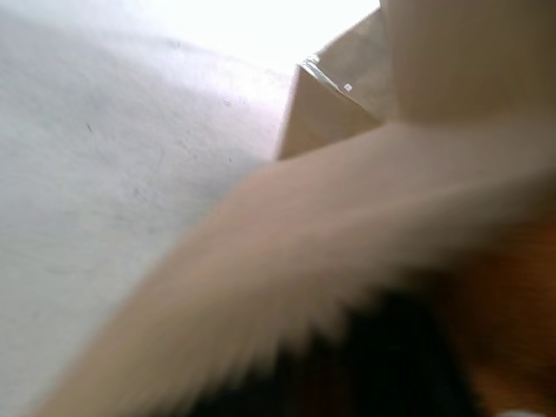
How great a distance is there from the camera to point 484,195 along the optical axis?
2.41 inches

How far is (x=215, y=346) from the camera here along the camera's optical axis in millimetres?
63

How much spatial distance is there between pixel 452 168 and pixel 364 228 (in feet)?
0.07

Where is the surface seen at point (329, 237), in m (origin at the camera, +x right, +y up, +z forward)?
(0.012, -0.006, 0.074)

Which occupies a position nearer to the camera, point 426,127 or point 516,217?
point 516,217

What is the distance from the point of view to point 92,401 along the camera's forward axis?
0.223 feet

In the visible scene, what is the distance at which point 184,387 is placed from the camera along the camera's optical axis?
0.06 meters

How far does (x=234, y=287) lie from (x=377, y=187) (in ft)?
0.13

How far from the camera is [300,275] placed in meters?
0.07

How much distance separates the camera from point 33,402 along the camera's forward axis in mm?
81

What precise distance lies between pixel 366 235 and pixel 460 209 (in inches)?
0.71

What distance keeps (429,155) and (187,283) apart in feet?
0.21

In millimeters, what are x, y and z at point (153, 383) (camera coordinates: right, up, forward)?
(-22, -32, 62)

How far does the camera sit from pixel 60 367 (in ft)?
0.28

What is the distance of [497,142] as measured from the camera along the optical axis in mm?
66

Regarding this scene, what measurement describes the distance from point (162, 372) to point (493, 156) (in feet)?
0.25

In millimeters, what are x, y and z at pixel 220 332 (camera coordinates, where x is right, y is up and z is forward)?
(-10, -24, 65)

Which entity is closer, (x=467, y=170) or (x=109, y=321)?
(x=467, y=170)

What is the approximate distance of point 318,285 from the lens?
0.06 metres

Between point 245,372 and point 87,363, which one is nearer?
point 245,372

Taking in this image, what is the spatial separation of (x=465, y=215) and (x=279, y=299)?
0.123 ft
